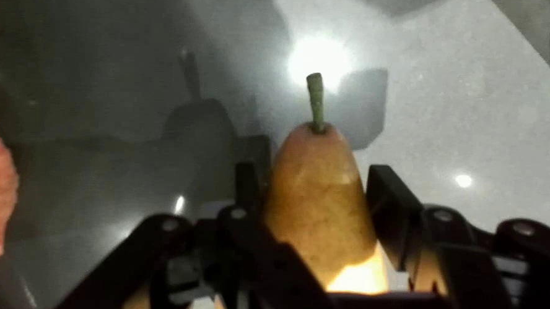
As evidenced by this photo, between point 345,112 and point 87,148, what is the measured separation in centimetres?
11.3

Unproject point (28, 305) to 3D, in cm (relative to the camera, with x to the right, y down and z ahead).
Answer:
(-9.4, 5.8, 16.7)

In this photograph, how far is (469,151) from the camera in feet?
0.824

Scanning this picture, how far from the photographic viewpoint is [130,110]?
0.166 metres

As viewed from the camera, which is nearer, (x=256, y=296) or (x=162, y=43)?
(x=256, y=296)

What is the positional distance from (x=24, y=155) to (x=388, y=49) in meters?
0.159

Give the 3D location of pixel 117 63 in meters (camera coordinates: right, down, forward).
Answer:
(-0.057, -0.033, 0.160)

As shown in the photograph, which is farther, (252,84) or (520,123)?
(520,123)

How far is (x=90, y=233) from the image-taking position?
0.171 m

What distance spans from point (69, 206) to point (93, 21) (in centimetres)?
6.8

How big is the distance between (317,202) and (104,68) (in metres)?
0.089

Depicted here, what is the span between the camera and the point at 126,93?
0.538ft

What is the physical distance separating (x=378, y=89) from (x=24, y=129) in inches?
5.94

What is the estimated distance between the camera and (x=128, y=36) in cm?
16.0

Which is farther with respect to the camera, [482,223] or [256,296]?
[482,223]

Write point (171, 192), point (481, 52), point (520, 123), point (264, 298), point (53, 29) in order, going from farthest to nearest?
point (520, 123) > point (481, 52) > point (171, 192) > point (53, 29) > point (264, 298)

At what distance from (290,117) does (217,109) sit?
1.33 inches

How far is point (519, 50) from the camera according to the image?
24.8 cm

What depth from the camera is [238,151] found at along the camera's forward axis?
0.190 m

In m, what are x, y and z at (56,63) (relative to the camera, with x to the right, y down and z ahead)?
(-0.076, -0.032, 0.151)

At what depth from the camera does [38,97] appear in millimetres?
151

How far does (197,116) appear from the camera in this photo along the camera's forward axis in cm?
17.9

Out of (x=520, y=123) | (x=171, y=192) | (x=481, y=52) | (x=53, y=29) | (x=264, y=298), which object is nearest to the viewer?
(x=264, y=298)
